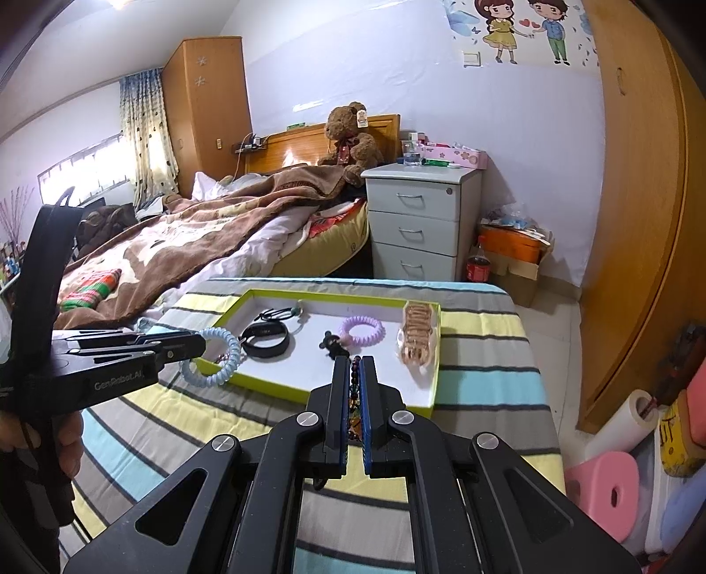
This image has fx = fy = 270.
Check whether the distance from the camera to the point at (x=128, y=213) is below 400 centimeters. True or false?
true

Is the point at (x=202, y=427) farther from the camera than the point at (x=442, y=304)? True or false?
false

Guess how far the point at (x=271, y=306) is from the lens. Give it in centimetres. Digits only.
39.6

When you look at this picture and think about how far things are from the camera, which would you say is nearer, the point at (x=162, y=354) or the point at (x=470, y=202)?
point at (x=162, y=354)

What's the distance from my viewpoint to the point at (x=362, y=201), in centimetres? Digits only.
114.7

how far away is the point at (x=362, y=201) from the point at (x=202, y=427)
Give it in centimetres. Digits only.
109.3

